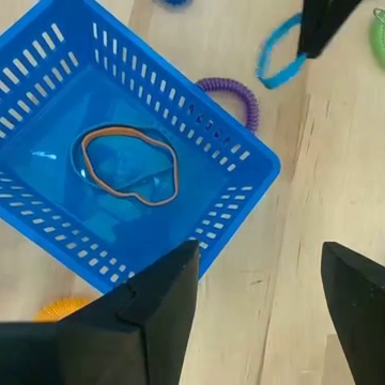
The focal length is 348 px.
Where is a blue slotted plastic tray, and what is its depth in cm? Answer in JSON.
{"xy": [45, 118], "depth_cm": 22.1}
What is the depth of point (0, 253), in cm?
21.0
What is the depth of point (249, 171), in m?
0.217
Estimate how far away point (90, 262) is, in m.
0.182
